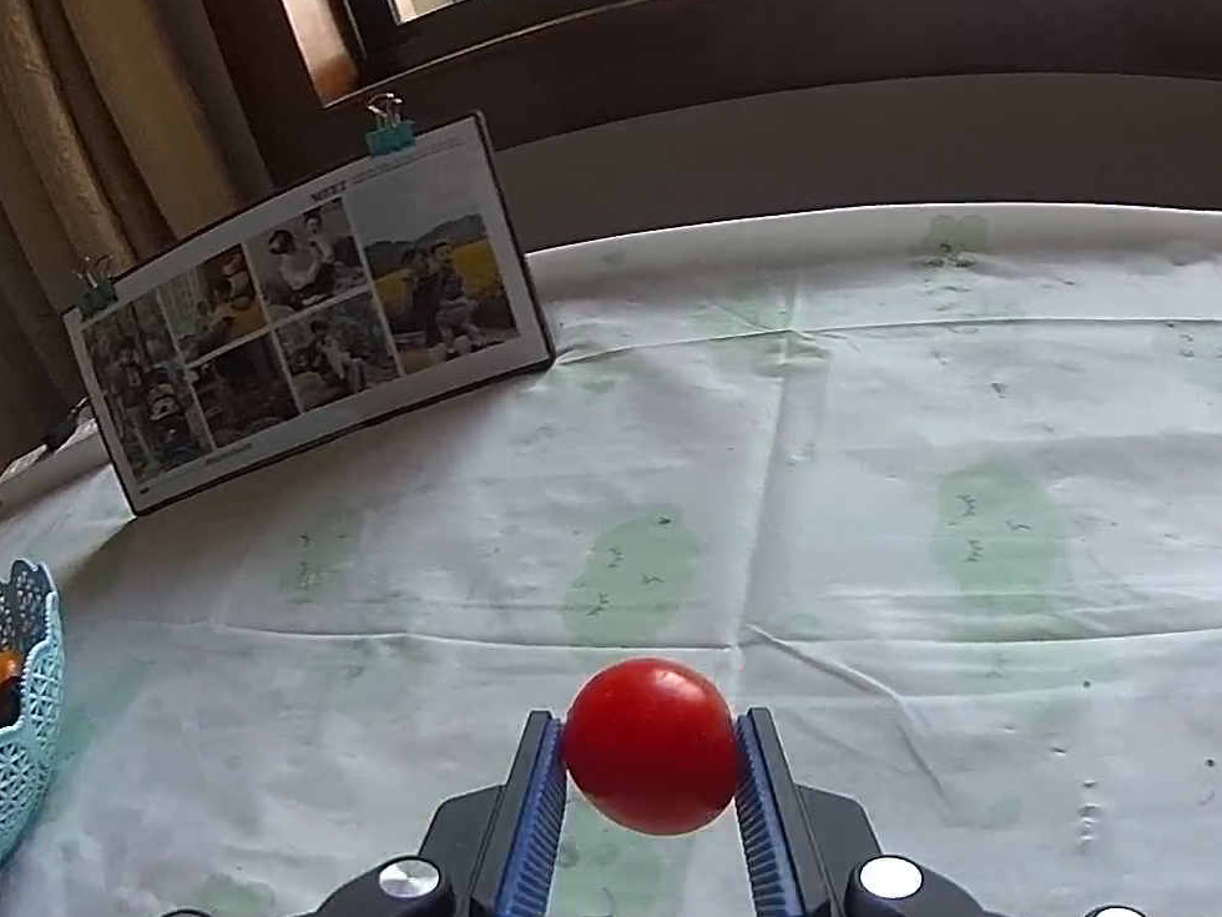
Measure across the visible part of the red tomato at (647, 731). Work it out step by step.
Actual span ≈ 2.8 cm
Opposite edges: (643, 659), (654, 835)
Span in pixels = √((654 − 643)² + (835 − 659)²) = 176 px
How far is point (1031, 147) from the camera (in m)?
0.564
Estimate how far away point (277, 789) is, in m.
0.224
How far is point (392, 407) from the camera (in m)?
0.401
